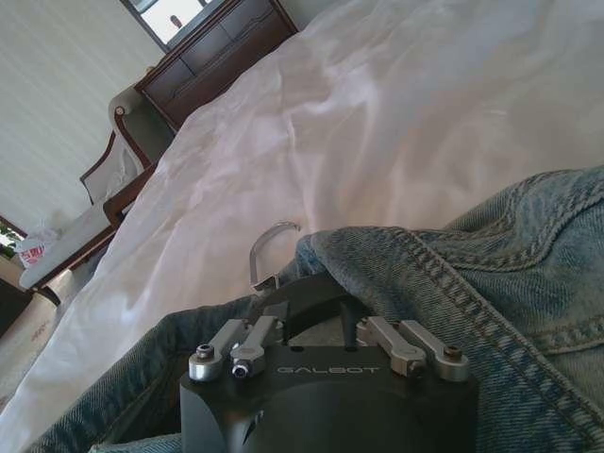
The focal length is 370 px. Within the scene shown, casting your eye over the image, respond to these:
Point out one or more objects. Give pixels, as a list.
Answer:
- clothes hanger (254, 258)
- hook (316, 312)
- collar (425, 256)

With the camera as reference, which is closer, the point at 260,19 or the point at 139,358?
the point at 139,358

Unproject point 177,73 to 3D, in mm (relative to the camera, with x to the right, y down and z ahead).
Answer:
(-852, -1111, 2617)

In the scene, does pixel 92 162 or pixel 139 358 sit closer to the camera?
pixel 139 358

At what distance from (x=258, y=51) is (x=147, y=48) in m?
0.978

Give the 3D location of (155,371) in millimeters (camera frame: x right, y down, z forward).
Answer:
(-98, 99, 254)

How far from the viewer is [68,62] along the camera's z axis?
288.6 centimetres

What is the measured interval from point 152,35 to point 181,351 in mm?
3163

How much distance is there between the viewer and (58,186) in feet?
11.101

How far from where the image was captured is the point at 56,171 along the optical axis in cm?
331.0

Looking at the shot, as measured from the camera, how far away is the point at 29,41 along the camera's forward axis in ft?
9.148

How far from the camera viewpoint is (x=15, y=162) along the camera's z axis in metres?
3.230

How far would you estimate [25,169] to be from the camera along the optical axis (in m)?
3.269

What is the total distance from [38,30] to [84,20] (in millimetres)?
355

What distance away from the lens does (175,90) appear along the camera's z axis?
267.3 cm

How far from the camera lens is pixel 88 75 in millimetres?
2949

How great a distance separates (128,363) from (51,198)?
12.741 ft

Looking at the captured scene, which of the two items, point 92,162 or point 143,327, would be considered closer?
point 143,327
